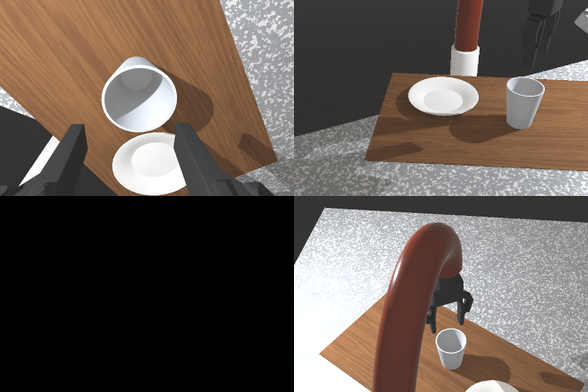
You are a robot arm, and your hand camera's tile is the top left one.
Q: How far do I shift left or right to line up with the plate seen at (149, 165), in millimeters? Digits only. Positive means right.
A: +39
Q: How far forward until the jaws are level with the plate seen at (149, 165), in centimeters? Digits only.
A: 15.6
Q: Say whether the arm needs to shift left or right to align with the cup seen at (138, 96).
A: right
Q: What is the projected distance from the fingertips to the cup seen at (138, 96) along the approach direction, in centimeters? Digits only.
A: 13.3
